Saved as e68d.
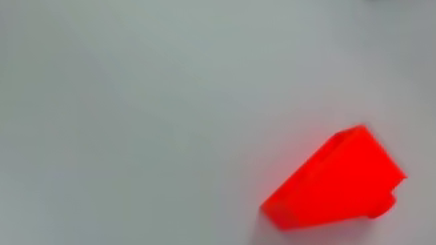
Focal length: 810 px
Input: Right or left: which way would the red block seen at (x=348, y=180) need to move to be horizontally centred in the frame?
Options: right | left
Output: left
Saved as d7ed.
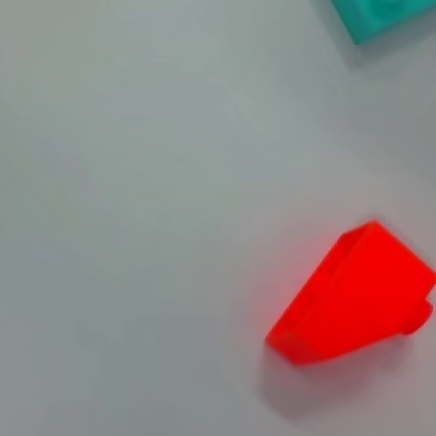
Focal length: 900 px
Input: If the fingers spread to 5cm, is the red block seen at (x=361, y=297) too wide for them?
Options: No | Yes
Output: No
